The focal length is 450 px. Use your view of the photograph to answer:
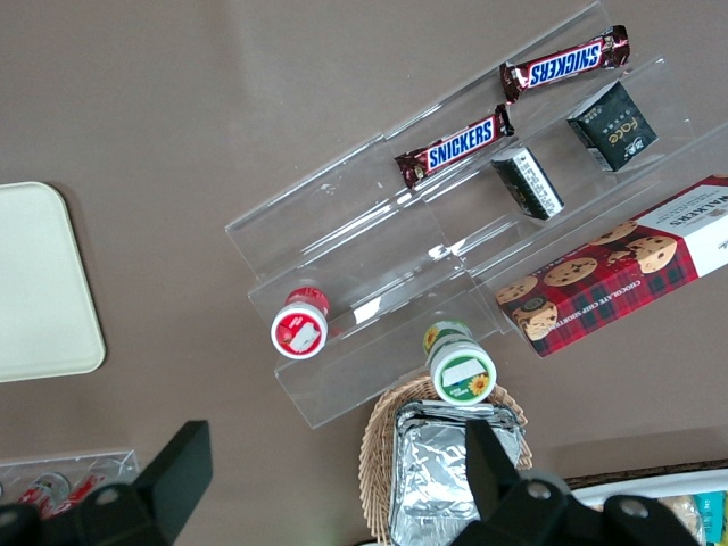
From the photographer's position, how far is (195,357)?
2.004ft

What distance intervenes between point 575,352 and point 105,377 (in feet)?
2.099

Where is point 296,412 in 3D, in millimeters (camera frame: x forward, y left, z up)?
(631, 104, -200)

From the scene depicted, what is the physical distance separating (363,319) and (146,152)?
0.332 metres

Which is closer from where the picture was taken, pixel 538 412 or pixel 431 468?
pixel 431 468

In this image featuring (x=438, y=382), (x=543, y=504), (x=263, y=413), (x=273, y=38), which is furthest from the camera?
(x=263, y=413)

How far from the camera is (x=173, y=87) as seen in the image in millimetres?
532

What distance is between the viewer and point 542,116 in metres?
0.538

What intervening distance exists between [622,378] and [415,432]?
0.304m

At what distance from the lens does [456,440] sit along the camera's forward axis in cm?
56.8

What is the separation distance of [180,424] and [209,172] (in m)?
0.359

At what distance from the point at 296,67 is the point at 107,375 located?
47.6cm

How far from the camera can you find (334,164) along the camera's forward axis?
552 millimetres

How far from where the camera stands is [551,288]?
41.5 cm

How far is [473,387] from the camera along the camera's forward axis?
35.8 centimetres

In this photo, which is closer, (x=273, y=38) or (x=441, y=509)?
(x=273, y=38)

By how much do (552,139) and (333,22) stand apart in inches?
11.56

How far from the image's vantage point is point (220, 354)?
61.0 centimetres

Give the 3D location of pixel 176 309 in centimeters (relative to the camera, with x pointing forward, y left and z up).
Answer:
(59.4, 25.5, -5.3)

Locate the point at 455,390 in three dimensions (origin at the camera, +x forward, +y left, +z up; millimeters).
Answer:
(361, -68, -97)

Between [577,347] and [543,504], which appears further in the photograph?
[577,347]

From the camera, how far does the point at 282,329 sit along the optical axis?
1.338ft

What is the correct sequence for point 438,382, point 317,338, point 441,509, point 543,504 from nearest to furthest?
point 543,504 → point 438,382 → point 317,338 → point 441,509
